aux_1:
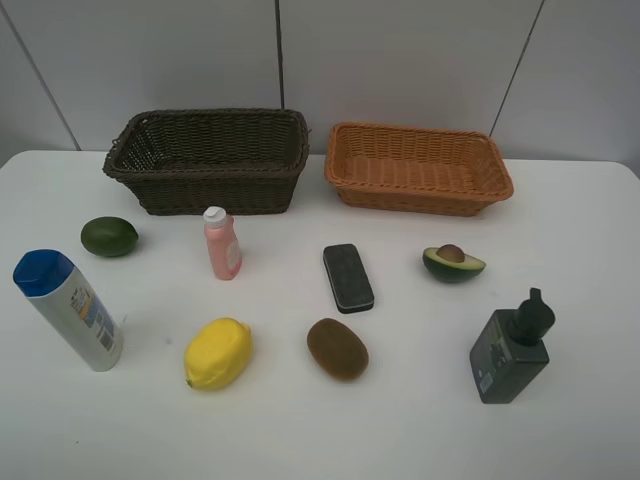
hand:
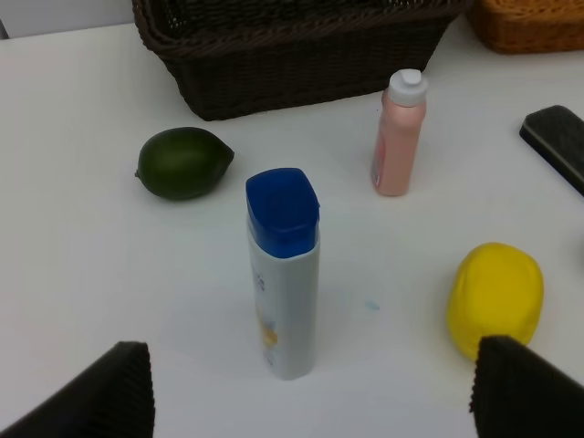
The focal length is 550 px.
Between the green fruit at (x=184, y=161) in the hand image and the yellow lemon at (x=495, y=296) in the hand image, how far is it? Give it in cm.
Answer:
From the yellow lemon at (x=495, y=296) in the hand image to the green fruit at (x=184, y=161) in the hand image it is 25 centimeters.
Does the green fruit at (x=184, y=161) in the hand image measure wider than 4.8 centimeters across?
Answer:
Yes
